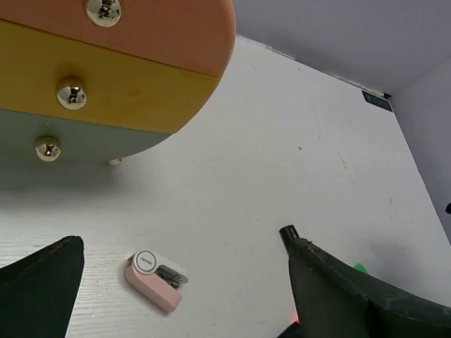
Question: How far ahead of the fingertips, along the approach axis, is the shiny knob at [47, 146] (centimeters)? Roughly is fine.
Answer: The shiny knob at [47, 146]: 15 cm.

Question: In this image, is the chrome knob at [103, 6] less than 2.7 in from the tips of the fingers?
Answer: no

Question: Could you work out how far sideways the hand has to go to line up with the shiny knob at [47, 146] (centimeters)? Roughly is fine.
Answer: That's 12 cm to the left.

